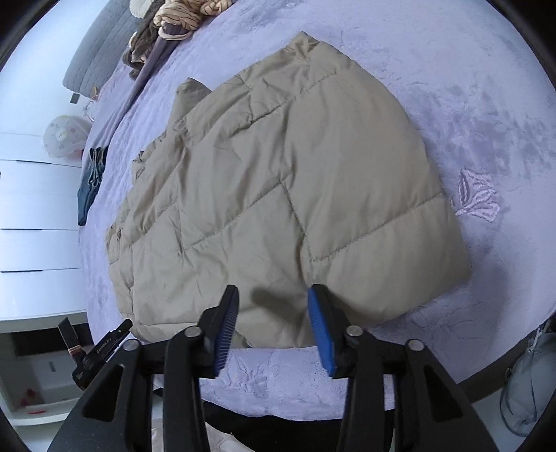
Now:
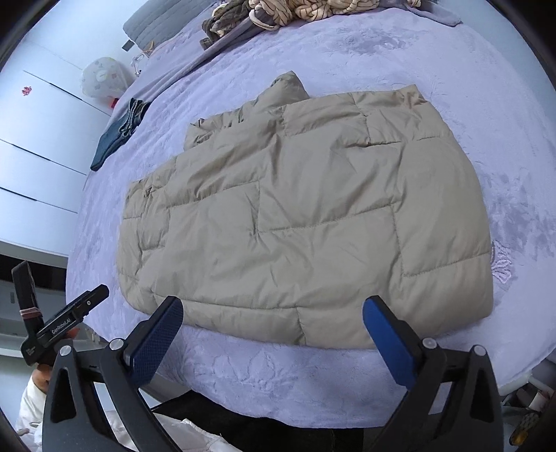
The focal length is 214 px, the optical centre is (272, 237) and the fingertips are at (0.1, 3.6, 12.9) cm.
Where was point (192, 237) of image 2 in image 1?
[146, 268]
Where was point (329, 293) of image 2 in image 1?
[243, 297]
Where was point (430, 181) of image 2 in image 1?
[324, 134]
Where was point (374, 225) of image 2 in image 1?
[267, 213]
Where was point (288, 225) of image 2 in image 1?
[203, 236]
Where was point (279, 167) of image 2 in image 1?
[187, 181]
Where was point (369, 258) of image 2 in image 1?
[269, 252]
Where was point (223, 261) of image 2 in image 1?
[168, 284]
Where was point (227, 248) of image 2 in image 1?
[168, 272]
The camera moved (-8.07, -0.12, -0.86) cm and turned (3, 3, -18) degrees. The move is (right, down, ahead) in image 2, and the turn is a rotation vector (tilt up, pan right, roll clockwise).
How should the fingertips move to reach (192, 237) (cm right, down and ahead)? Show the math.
In image 1: (146, 268)
Lens distortion: too large to triangulate
Depth ≈ 22.5 cm
Right of the camera ≈ -8.9 cm
Down from the camera ≈ -0.1 cm
Offset = (right, down, depth) - fingertips = (-8.9, -0.1, 22.5) - (0.1, 3.6, 12.9) = (-9.0, -3.7, 9.6) cm
Between the fingers? no
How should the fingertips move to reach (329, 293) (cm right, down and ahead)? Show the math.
In image 1: (243, 297)
Lens distortion: small
With the camera's turn undone = (243, 297) rotated by (-3, -3, 18) degrees = (212, 296)
Shift in x = 212 - 329 = -117 px
Pixels from centre = 212 - 272 = -60 px
Depth = (focal length × move right - pixels from centre × move ahead) / shift = (214 × (-8.07) - (-60) × (-0.86)) / (-117) = (-1726.98 - 51.6) / (-117) = -1778.58 / (-117) = 15.2 cm
Right of the camera ≈ 4.3 cm
Down from the camera ≈ 4.2 cm
Offset = (right, down, depth) - fingertips = (4.3, 4.2, 15.2) - (0.1, 3.6, 12.9) = (4.2, 0.6, 2.3) cm
Between the fingers? no
